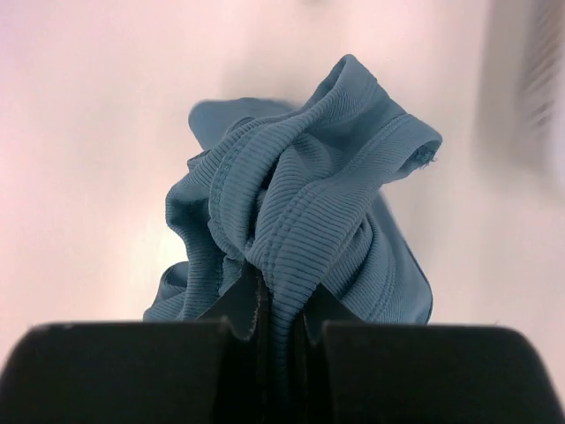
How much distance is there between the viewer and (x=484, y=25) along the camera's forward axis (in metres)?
0.291

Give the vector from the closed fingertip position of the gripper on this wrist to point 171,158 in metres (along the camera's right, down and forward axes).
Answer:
(-0.098, -0.069, 0.152)

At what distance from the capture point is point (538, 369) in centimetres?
3.1

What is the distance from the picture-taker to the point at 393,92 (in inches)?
11.63

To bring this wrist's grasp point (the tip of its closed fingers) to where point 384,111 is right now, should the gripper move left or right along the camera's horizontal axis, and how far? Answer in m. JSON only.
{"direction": "right", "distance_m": 0.049}

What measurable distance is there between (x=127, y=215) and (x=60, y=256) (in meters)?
0.073

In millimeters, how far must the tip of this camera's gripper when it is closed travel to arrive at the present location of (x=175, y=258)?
185

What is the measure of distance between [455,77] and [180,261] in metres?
0.286

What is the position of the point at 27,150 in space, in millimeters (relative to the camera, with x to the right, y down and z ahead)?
(-229, -58, 303)

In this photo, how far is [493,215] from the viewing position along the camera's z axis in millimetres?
301

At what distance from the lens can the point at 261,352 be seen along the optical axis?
0.271 feet

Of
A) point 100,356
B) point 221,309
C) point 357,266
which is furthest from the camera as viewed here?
point 357,266

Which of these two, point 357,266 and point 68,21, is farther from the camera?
point 68,21

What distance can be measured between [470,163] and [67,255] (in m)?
0.367

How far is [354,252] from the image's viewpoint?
0.134 meters

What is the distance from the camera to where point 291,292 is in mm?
102

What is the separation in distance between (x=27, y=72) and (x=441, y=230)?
38.8 centimetres

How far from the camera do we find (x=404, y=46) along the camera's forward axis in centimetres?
29.3

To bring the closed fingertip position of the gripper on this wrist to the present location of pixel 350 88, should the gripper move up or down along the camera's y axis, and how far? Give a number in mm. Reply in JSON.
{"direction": "up", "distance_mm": 76}

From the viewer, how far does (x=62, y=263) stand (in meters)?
0.309

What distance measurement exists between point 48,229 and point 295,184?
0.927 feet

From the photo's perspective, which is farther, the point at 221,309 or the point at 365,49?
the point at 365,49

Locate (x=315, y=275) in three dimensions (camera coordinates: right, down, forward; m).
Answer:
(0.009, 0.019, 0.109)

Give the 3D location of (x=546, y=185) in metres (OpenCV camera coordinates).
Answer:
(0.227, -0.027, 0.299)

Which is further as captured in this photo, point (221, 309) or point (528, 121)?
point (528, 121)

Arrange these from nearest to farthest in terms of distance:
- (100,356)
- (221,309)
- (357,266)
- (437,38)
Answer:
(100,356), (221,309), (357,266), (437,38)

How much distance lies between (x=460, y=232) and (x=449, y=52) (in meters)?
0.155
